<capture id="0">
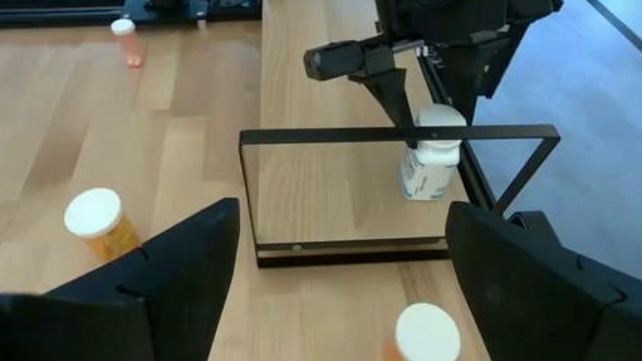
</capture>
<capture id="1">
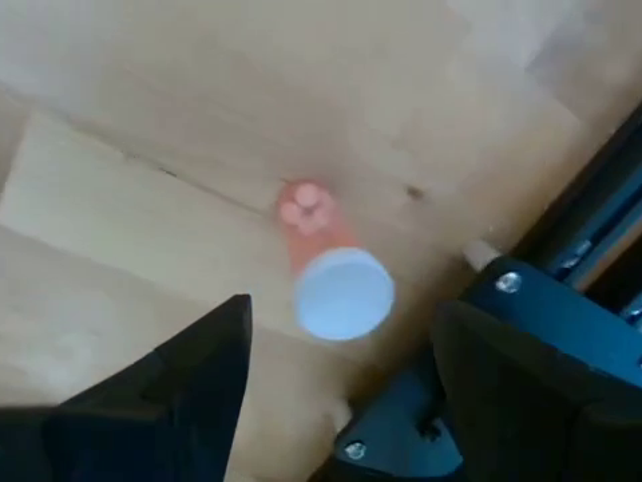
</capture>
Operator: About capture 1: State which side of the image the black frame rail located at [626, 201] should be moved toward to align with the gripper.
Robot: Left
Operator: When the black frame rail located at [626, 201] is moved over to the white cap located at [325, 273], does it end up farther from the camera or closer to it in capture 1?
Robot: Closer
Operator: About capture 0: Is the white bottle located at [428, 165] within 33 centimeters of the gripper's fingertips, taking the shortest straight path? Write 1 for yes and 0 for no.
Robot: 1
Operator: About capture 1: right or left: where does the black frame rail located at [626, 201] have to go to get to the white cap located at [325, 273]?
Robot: Left
